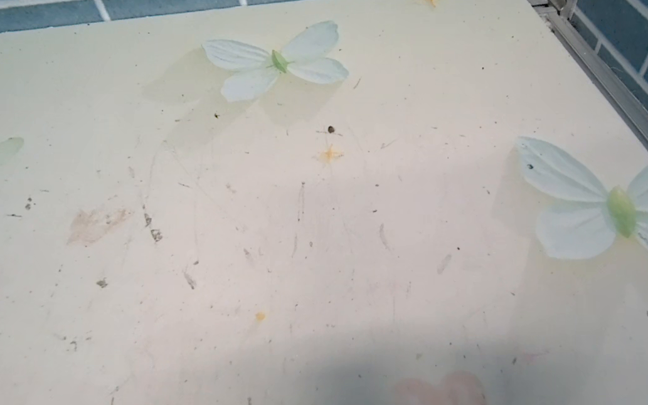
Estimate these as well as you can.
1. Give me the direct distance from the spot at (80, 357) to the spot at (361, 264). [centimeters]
about 12.8 centimeters
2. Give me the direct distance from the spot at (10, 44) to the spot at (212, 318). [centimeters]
about 31.6 centimeters
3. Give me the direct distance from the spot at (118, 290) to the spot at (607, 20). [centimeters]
about 42.2 centimeters
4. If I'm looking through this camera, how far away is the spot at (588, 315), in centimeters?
about 17.5 centimeters
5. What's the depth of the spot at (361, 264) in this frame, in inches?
about 8.0 inches
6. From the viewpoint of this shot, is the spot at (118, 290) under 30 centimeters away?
yep
